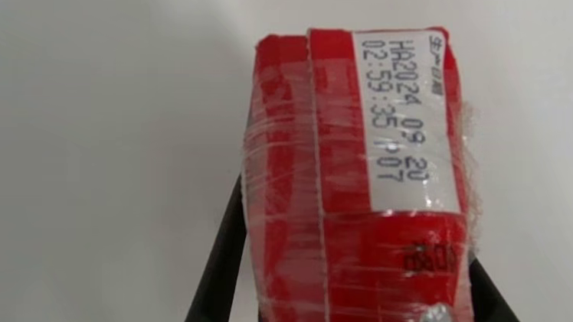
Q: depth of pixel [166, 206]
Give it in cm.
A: 16.3 cm.
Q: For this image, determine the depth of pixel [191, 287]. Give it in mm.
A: 157 mm.
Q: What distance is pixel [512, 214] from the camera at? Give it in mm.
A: 178 mm.
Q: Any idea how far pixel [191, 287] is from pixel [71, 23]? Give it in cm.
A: 10.1 cm.
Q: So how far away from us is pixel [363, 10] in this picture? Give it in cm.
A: 19.4 cm.
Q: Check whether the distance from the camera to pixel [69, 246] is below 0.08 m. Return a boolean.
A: False
